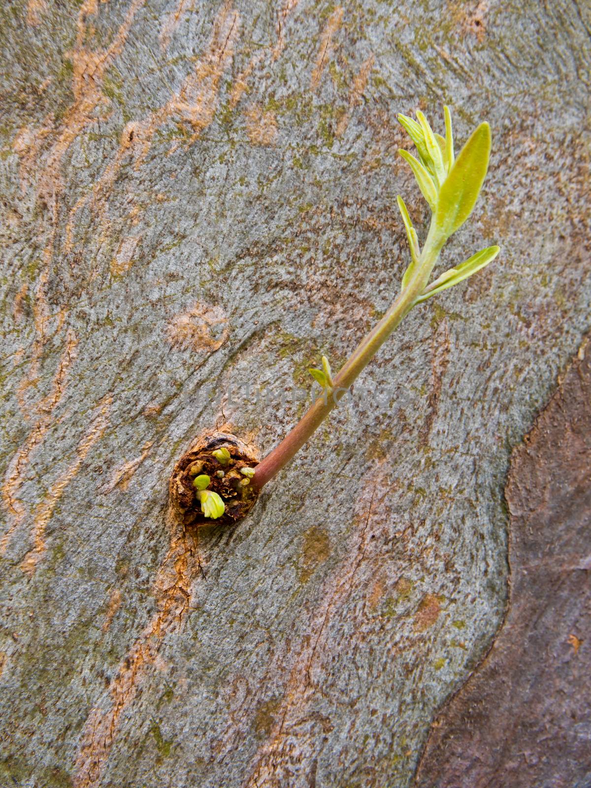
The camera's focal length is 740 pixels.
Prompt: Along its longest axis, how long is the pointed leaf tip seen at (464, 182)? Give it in m.
Response: 0.020

Prompt: Would you mind estimating how wide the pointed leaf tip seen at (464, 182) is? Give it in m.
Response: 0.006

Prompt: Can I get the width of the dark bark knot seen at (218, 479)? Give it in m.
Response: 0.017

Prompt: How far is the dark bark knot seen at (218, 479) away from the pointed leaf tip seen at (464, 182)? Give it in m.
Response: 0.069

